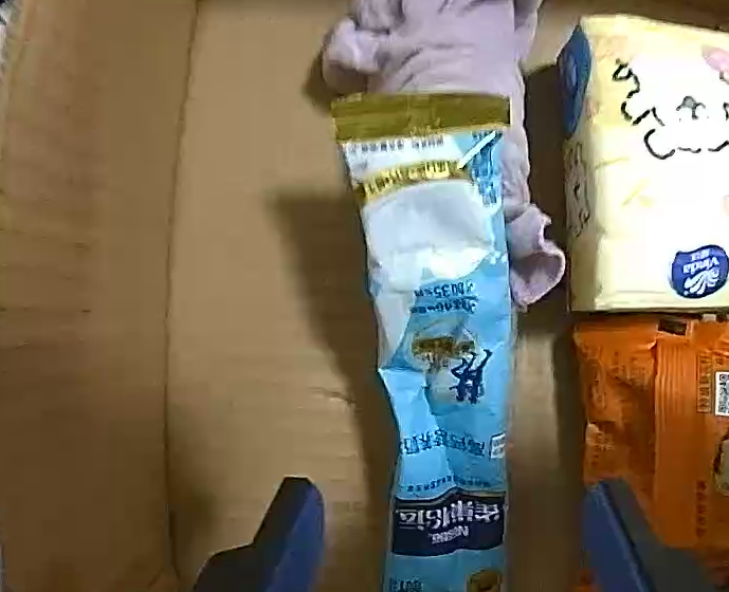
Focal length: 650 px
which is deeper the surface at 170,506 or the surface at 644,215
the surface at 170,506
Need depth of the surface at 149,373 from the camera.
18.9 centimeters
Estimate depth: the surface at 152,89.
18.1 centimeters
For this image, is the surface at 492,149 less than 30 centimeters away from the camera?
yes
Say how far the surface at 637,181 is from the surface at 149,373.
15.4 centimeters
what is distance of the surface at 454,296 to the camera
16.4 centimeters
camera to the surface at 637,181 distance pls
17.1 centimeters
